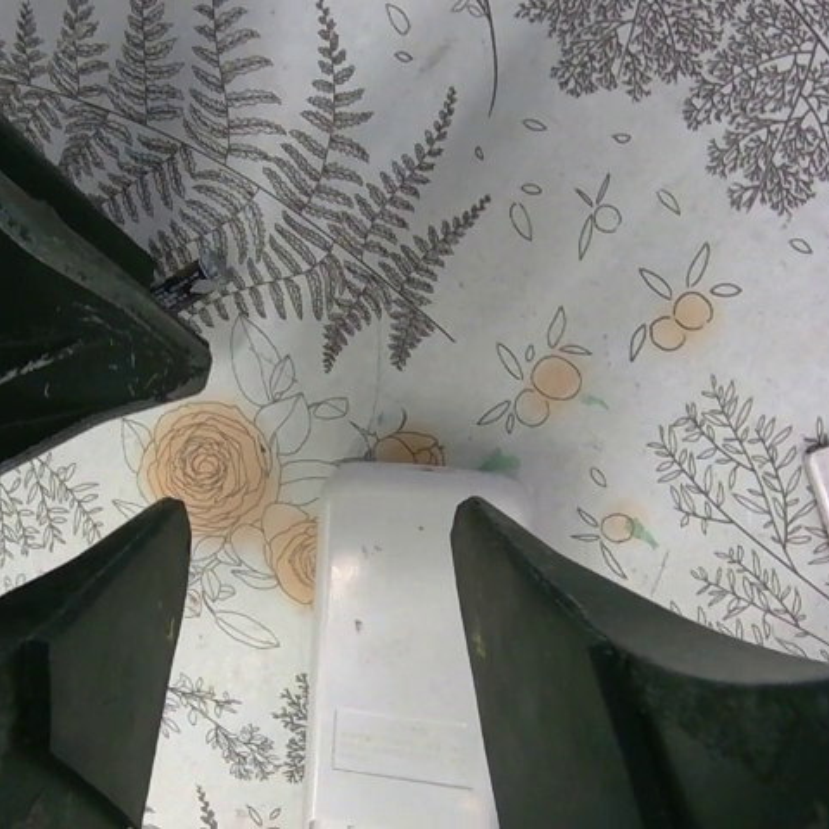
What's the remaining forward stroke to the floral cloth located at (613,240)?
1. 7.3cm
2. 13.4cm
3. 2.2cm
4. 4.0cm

1

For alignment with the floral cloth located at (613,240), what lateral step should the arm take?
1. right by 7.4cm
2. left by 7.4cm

1

